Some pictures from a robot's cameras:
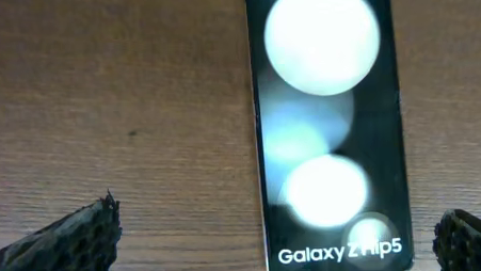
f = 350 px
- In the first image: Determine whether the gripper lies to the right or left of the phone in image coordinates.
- Left.
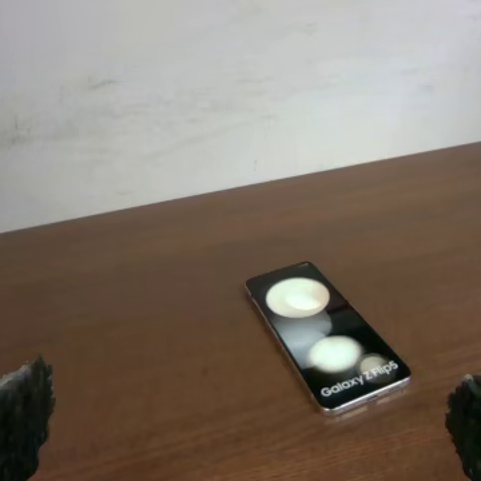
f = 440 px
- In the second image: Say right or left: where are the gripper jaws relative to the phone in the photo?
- Left.
